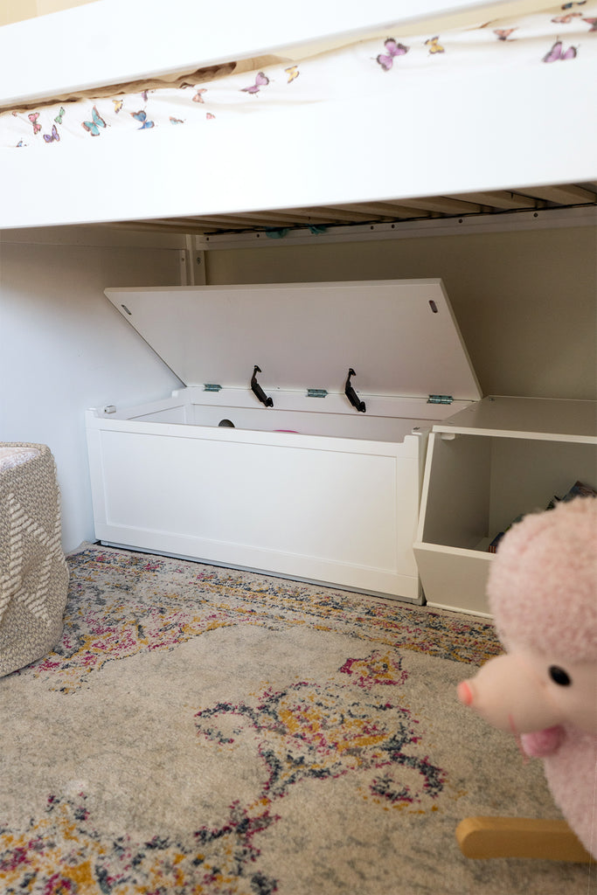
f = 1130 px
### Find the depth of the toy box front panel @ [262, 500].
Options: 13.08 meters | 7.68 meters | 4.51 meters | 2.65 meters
2.65 meters

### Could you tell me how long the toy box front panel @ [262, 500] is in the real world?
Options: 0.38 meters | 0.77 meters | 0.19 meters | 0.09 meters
0.77 meters

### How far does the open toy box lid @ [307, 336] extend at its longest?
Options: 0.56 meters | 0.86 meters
0.86 meters

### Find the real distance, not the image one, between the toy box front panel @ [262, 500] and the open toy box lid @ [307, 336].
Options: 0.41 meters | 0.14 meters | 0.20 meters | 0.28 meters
0.41 meters

